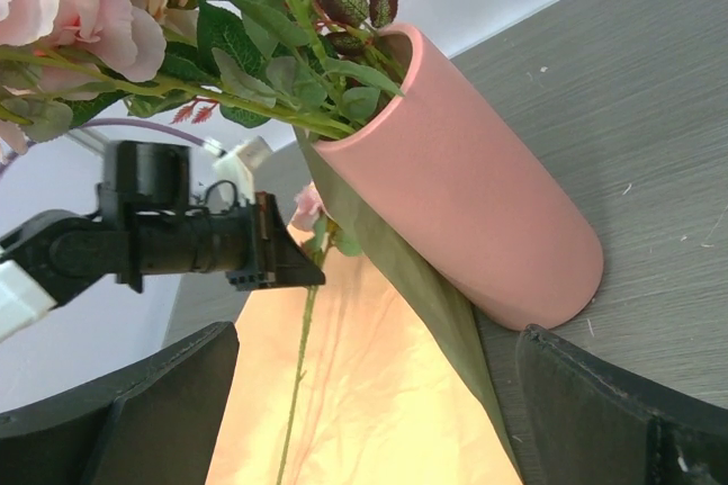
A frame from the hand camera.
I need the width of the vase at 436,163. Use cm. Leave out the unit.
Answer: 10.0
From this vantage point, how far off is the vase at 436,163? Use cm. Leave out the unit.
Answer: 27.5
